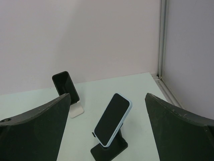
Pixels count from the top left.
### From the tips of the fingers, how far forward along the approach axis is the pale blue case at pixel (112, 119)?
Around 6.8 centimeters to go.

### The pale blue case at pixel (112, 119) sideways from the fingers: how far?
I'd say 1.2 centimeters right.

